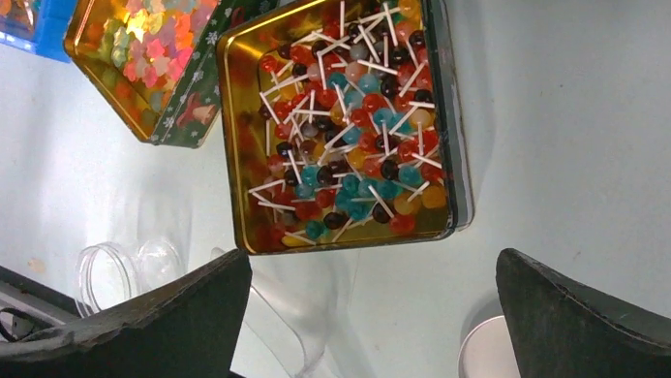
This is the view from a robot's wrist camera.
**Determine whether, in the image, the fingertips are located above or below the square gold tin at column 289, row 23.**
below

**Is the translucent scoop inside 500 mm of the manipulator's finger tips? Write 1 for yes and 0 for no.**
1

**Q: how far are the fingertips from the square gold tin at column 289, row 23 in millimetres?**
233 mm

